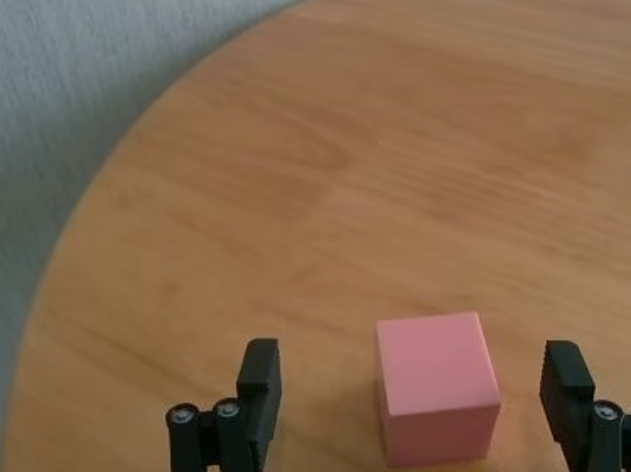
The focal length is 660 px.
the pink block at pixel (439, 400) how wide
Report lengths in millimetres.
roughly 31 millimetres

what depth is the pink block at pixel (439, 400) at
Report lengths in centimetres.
Looks like 17.3 centimetres.

